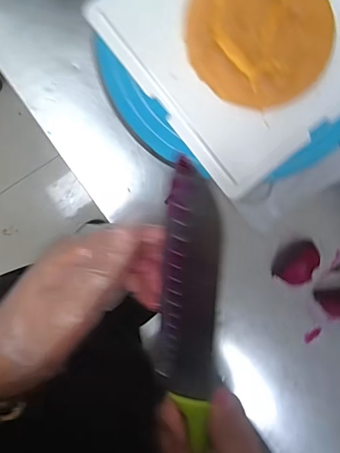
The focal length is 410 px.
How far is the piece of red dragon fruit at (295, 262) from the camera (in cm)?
56.2
